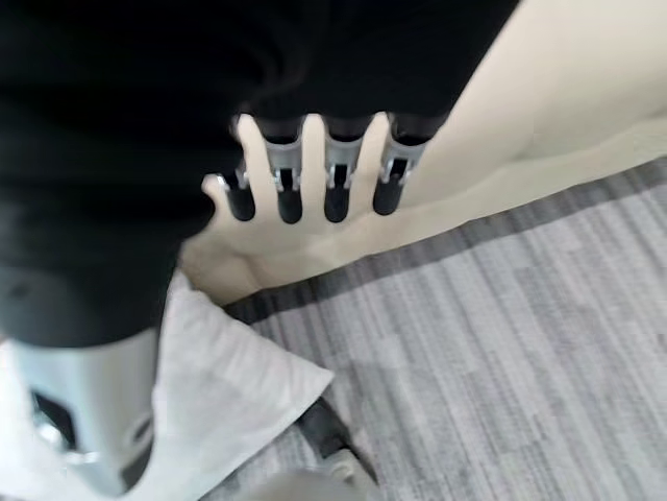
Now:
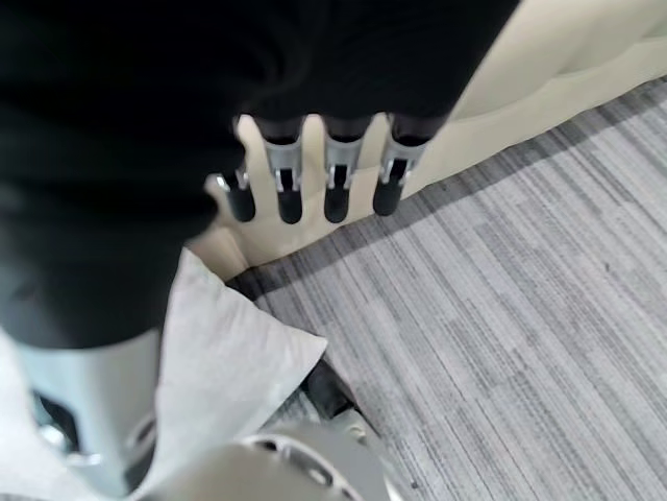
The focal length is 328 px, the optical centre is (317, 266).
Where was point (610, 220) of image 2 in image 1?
out of view
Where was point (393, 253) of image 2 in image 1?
[418, 287]
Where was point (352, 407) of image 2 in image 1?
[348, 449]
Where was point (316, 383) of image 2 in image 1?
[313, 420]
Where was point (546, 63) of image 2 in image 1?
[626, 111]
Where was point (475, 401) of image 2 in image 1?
[481, 465]
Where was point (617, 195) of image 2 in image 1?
out of view
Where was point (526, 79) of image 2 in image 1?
[599, 127]
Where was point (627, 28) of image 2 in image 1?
out of view
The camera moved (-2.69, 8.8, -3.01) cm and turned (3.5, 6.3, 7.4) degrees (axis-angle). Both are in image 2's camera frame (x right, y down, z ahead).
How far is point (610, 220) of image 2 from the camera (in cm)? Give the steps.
In image 1: out of view, so can't triangulate
Estimated depth ≈ 69.7 cm
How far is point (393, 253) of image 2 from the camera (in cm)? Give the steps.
In image 1: (418, 287)
Lens distortion: small
Corrected for the turn = (418, 287) rotated by (-3.5, -6.3, -7.4) degrees = (383, 296)
Shift in y = 296 - 253 = 43 px
Pixels from centre = 296 - 266 = 30 px
Depth = (focal length * move down - pixels from centre * move ahead) / shift = (328 * 8.8 - 30 * (-3.01)) / 43 = (2886.4 - (-90.3)) / 43 = 2976.7 / 43 = 69.2 cm
